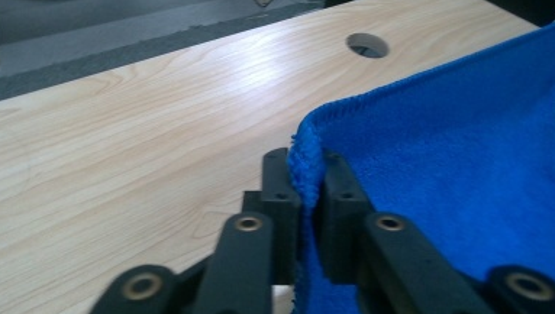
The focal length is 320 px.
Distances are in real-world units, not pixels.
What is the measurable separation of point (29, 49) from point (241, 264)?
150.6 centimetres

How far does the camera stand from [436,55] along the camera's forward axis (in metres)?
0.36

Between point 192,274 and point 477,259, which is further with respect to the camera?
point 477,259

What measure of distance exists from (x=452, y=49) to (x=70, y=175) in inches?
15.97

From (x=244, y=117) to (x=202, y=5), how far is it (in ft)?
4.73

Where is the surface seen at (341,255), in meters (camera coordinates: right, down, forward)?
(0.016, 0.025, 0.080)

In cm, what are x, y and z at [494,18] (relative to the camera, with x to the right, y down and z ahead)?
(29.4, -18.8, 43.0)

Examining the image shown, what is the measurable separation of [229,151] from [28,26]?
58.75 inches

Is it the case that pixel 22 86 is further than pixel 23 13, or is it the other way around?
pixel 23 13

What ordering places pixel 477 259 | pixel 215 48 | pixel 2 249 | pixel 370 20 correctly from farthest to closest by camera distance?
1. pixel 370 20
2. pixel 215 48
3. pixel 477 259
4. pixel 2 249

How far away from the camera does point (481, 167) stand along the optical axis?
24.6 centimetres

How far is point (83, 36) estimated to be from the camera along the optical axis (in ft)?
4.07

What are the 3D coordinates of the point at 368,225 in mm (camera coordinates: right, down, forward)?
(21, 15, 72)

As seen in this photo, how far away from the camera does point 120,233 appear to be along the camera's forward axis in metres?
0.19

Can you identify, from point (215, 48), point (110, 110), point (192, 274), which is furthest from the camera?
point (215, 48)

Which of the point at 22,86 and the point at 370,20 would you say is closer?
the point at 370,20

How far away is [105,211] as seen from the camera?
20.1cm

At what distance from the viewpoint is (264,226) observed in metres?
0.07

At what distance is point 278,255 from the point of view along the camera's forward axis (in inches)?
3.19

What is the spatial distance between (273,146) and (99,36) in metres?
1.32

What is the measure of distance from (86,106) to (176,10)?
1364 millimetres

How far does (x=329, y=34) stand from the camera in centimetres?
36.1

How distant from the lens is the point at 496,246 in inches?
8.46
